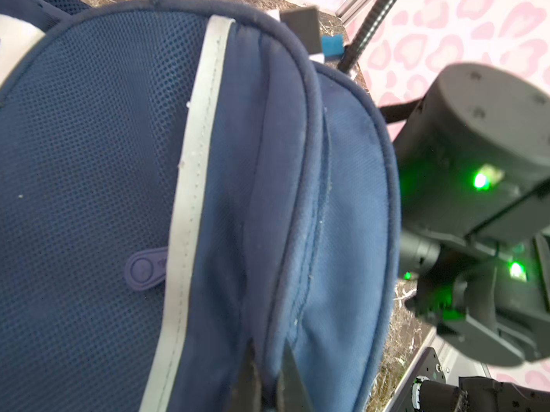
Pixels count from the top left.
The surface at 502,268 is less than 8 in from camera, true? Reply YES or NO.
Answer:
YES
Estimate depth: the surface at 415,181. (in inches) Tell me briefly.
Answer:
About 4.7 in from the camera.
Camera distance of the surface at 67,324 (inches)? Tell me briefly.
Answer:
Roughly 4.4 in from the viewpoint.
